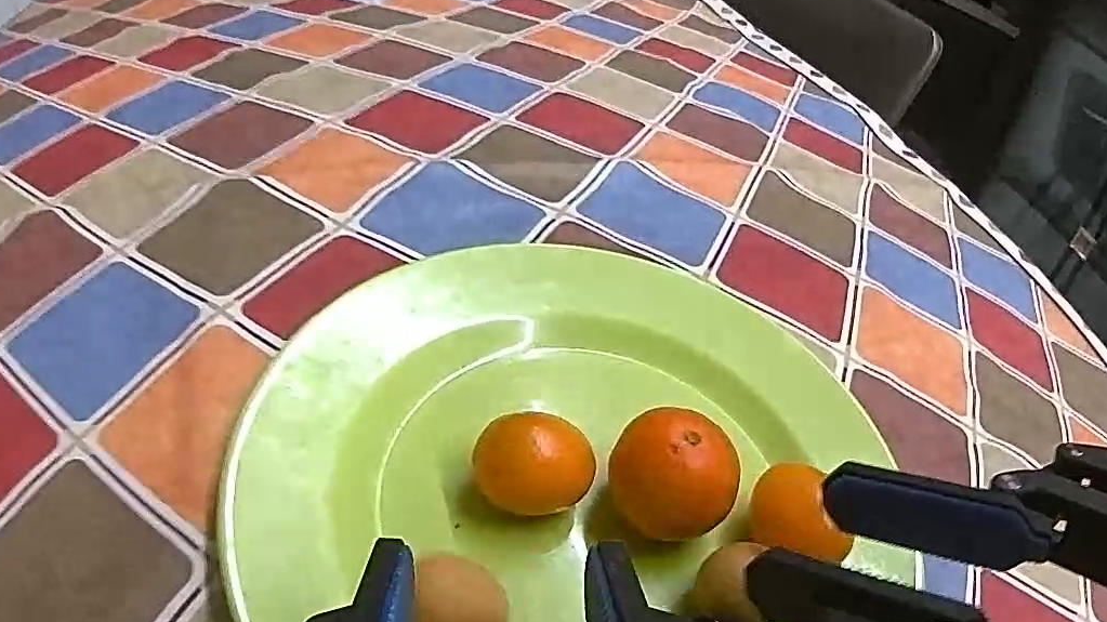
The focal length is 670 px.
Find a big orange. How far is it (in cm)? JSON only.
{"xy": [671, 463], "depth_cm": 17.7}
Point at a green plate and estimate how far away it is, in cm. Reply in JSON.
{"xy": [353, 438], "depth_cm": 19.5}
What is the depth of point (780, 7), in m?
0.638
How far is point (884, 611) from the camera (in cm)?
10.4
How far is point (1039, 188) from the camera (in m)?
0.986
